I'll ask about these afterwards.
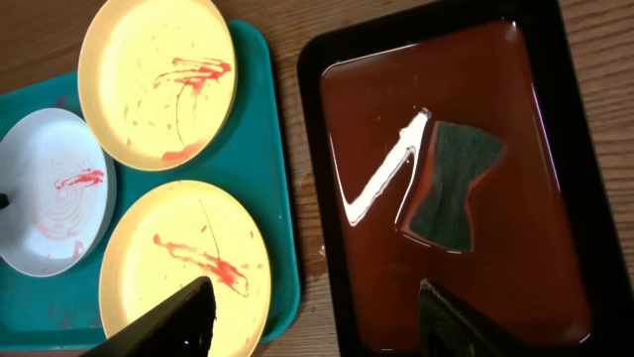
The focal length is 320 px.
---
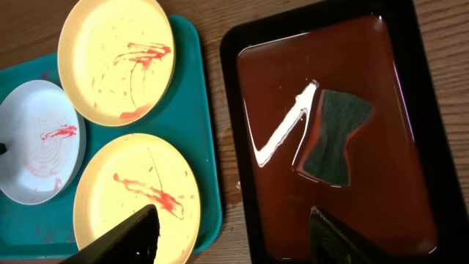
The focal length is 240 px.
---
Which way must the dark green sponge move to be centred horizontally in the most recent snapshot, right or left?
Left
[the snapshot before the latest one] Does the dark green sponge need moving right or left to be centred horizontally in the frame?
Left
